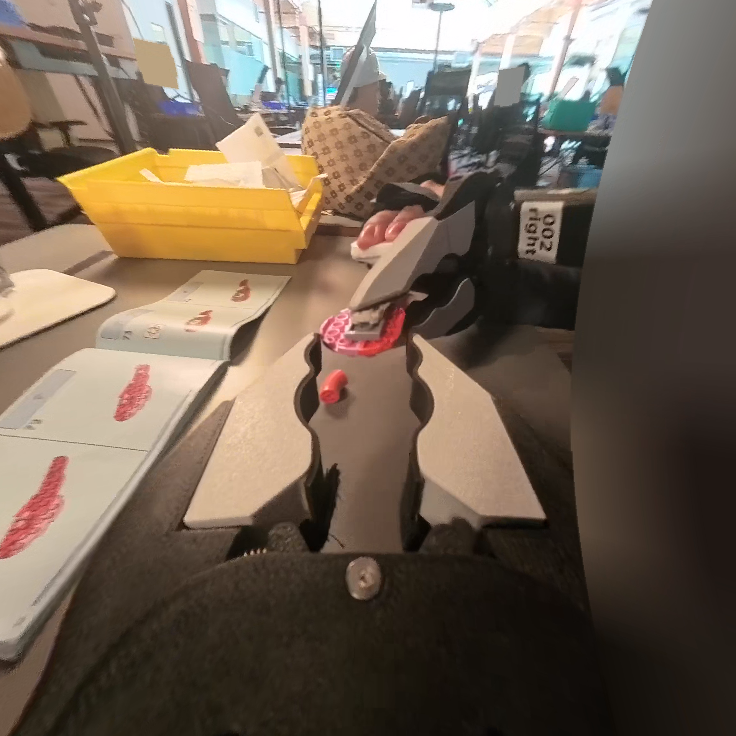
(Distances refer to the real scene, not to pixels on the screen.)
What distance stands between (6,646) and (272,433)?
166 mm

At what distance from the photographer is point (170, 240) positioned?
43.2 cm

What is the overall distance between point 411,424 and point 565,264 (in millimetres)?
153

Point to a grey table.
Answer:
(303, 286)

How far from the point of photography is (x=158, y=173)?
534 millimetres

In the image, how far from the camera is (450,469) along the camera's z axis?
2.87 inches

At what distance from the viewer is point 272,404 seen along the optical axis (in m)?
0.09

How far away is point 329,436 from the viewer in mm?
221

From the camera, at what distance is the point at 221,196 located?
1.259ft

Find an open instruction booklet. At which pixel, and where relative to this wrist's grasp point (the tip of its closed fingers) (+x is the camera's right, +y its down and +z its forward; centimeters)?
[99, 398], offset (-20.0, 3.8, 7.7)

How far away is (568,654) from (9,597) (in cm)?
22.6

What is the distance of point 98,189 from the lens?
0.38 meters

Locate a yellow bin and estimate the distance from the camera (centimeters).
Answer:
(191, 223), 41.1 centimeters

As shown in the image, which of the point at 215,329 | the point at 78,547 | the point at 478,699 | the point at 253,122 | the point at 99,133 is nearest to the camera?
the point at 478,699

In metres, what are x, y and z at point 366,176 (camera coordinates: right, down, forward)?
(-0.002, -0.346, 0.557)

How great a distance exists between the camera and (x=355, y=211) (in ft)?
1.96

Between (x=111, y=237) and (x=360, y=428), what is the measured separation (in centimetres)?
46.2

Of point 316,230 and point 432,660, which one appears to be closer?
point 432,660

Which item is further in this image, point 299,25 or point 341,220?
point 299,25

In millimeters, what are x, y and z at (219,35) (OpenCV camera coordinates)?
(-2306, -5142, 4780)
